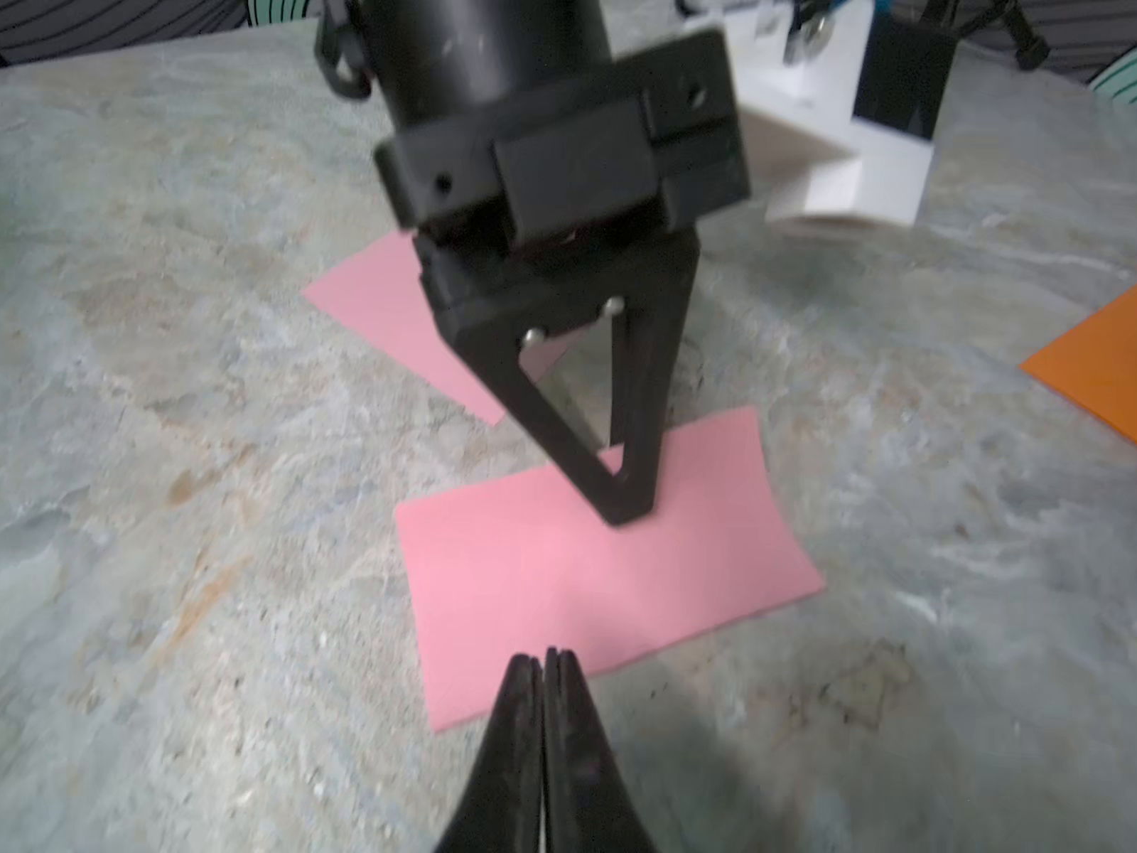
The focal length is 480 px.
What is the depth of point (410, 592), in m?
0.15
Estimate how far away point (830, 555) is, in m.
0.15
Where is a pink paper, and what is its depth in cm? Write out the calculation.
Location: (523, 576)
Edges: (415, 618), (770, 492)
Span in the image = √((770 - 415)² + (618 - 492)²) = 377 px
Physical span ≈ 12.0 cm
Distance from the camera = focal length · physical span / span in the image = 480 · 12.0 / 377 = 15.3 cm
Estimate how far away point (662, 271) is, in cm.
11.6
